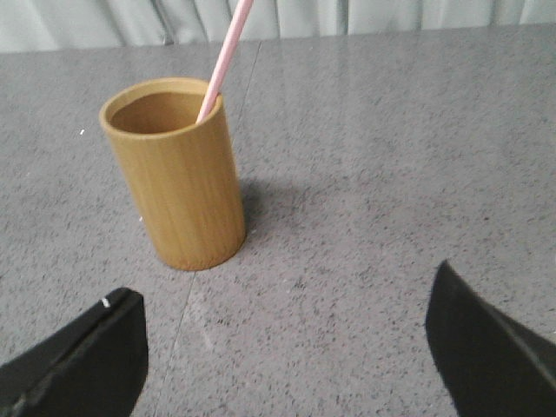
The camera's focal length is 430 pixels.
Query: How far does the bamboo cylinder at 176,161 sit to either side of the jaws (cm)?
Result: 6.7 centimetres left
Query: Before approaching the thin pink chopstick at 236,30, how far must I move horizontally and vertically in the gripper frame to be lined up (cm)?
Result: 2.9 centimetres left, then 7.5 centimetres up
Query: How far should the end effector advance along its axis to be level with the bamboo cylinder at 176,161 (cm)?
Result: 16.7 centimetres
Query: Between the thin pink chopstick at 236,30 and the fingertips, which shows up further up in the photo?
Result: The thin pink chopstick at 236,30
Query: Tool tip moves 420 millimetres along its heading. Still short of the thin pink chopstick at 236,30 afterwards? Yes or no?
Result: No
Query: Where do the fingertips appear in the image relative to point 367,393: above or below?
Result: Above
